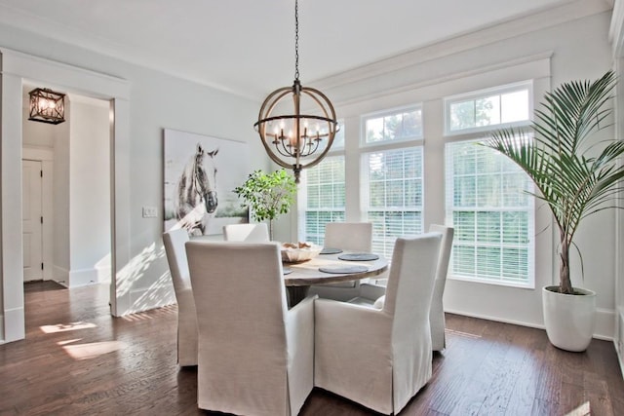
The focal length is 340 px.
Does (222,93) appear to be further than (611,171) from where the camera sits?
Yes

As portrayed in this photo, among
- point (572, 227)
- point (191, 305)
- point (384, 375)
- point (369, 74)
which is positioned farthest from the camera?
point (369, 74)

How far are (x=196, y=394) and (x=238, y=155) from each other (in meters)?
3.41

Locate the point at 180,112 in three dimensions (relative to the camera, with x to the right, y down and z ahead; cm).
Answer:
(-165, -120, 427)

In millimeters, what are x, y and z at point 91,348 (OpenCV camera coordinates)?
(-1828, 1162, 2811)

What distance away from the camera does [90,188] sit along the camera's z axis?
5477 millimetres

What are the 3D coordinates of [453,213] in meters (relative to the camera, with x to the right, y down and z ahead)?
(1.52, 0.06, 3.64)

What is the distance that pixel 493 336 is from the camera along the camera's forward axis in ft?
9.74

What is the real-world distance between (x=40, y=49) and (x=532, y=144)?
463 centimetres

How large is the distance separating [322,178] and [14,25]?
11.6 ft

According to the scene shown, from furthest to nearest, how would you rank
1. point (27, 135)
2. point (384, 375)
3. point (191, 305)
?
point (27, 135) → point (191, 305) → point (384, 375)

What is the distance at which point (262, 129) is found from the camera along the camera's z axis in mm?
2482

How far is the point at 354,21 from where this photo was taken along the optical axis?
3141mm

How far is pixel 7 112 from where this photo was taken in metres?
2.96

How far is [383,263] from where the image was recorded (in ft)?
7.85

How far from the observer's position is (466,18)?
3.15 meters

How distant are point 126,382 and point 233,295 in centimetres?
123

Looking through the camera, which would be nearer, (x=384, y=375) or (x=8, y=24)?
(x=384, y=375)

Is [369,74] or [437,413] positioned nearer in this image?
[437,413]

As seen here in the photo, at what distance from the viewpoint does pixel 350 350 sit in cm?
193

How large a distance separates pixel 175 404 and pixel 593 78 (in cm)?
402

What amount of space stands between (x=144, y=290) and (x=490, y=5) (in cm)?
451

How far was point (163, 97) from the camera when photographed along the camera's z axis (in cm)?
411
